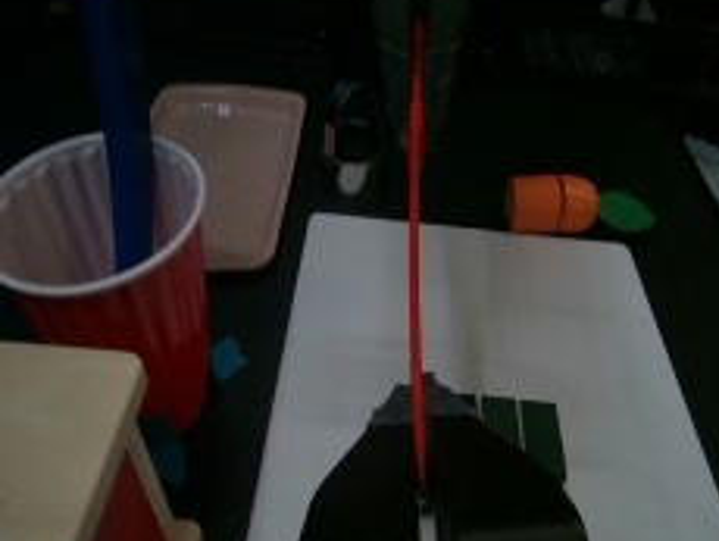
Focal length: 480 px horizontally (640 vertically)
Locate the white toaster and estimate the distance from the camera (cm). I don't see any white toaster in this image.
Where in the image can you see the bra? I don't see the bra anywhere in the frame.
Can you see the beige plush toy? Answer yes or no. No
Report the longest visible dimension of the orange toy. Approximately 8.0 cm.
